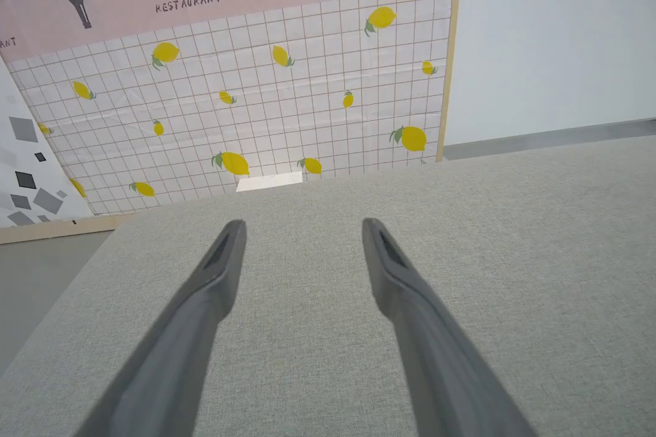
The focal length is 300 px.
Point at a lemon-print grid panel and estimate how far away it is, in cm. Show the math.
Position in the image: (268, 108)
Edges: (45, 135), (445, 70)
Size in pixels = √((445 − 45)² + (135 − 70)²) = 405 px
Physical size ≈ 123.8 cm
Distance = focal length × physical size / size in pixels = 300 × 123.8 / 405 = 91.7 cm
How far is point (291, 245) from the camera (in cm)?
34.6
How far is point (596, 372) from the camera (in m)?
0.191
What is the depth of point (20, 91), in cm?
85.1
